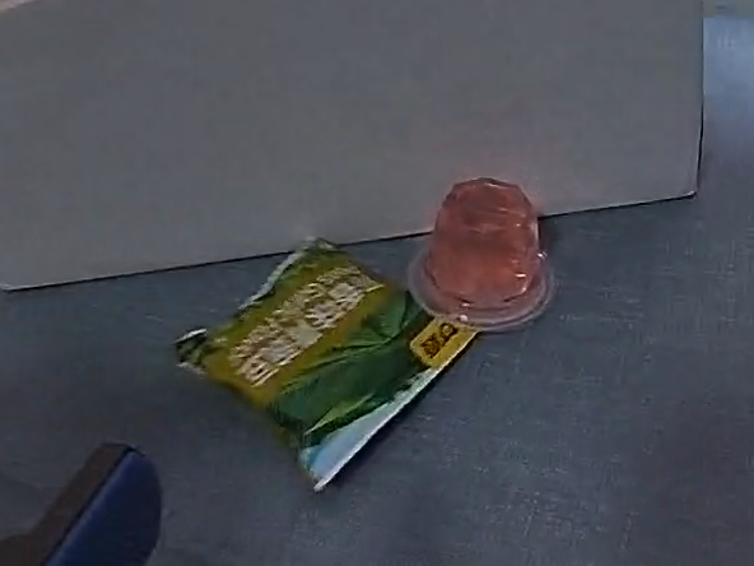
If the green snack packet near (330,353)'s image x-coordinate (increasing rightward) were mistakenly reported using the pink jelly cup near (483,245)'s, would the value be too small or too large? too large
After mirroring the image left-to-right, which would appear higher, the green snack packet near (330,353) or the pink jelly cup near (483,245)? the pink jelly cup
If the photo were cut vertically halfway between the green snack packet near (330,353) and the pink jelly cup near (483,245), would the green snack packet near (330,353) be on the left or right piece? left
